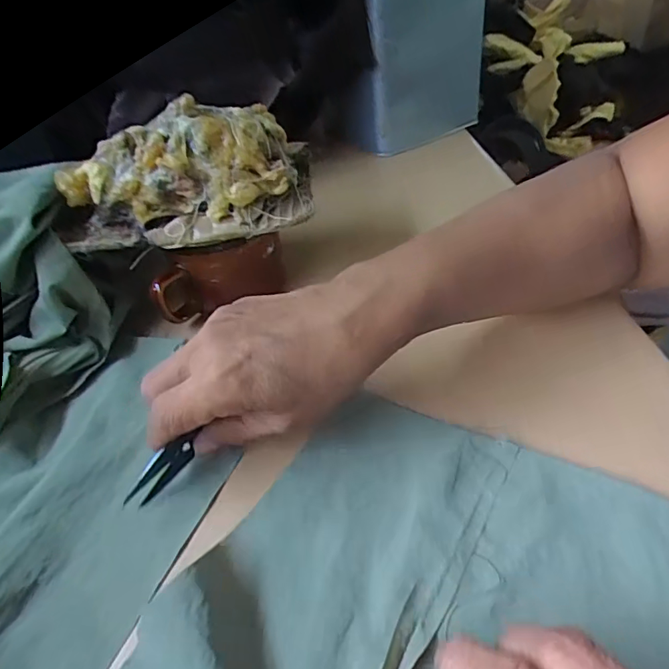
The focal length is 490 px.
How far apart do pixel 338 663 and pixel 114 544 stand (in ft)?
0.367

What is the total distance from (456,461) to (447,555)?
0.152 feet

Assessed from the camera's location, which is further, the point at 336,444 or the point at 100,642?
the point at 336,444

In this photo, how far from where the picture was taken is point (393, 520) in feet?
0.705

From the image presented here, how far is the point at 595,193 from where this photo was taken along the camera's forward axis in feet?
0.812

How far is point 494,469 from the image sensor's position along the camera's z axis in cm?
22.9

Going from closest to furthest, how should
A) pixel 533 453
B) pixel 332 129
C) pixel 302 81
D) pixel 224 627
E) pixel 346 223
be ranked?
1. pixel 224 627
2. pixel 533 453
3. pixel 346 223
4. pixel 302 81
5. pixel 332 129

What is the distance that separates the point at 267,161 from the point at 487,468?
0.705 ft

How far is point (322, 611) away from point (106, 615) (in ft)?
0.290

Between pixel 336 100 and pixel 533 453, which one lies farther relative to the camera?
pixel 336 100

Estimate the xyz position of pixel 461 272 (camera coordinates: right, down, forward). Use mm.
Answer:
(61, -29, 235)

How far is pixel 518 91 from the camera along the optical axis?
130.6 centimetres

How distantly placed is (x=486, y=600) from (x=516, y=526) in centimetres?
3.5

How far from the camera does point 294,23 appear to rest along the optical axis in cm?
39.2

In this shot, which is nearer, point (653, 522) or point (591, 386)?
point (653, 522)

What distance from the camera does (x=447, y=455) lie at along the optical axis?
0.778 ft

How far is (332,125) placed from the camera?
0.620 meters

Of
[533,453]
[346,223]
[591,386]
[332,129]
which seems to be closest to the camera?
[533,453]

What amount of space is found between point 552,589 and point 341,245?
28.2 cm

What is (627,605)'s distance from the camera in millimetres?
184

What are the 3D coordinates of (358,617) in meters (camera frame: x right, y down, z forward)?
(0.009, 0.107, 0.187)

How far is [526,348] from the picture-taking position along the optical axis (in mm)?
287

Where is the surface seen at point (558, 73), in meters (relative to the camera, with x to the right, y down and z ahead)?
(0.571, -0.663, 1.255)
